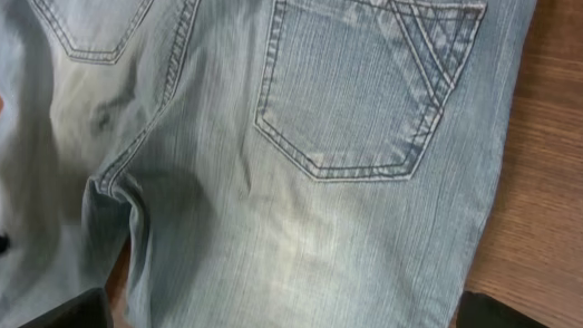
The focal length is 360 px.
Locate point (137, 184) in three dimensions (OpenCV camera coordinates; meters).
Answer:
(-0.126, 0.017, 0.294)

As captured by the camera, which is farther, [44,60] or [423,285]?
[44,60]

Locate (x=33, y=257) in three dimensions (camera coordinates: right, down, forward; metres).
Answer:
(-0.247, 0.089, 0.342)

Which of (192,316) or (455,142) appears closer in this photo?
(455,142)

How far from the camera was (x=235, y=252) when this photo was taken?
11.14 inches

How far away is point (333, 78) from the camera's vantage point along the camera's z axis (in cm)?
24.8

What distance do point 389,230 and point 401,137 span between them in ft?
0.203

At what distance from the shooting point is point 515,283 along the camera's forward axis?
21.7 cm

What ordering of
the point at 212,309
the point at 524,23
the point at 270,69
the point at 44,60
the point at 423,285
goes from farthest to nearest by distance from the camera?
the point at 44,60 → the point at 212,309 → the point at 270,69 → the point at 423,285 → the point at 524,23

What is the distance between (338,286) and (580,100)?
185 mm

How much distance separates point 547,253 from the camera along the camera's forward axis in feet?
0.689

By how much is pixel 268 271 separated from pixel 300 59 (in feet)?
0.519

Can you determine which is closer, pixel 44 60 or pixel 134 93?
pixel 134 93

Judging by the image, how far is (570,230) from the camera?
20.6 cm

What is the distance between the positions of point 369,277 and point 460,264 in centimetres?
5.9

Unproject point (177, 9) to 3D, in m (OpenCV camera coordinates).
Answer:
(-0.090, -0.122, 0.288)

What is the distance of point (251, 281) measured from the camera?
0.917ft

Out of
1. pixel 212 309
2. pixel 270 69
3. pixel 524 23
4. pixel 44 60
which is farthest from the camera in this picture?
pixel 44 60

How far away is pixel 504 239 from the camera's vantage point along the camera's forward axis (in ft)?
0.714

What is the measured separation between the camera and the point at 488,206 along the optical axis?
0.720ft

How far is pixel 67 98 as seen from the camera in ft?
1.090

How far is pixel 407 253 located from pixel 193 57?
0.215 meters

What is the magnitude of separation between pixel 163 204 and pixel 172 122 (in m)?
0.068
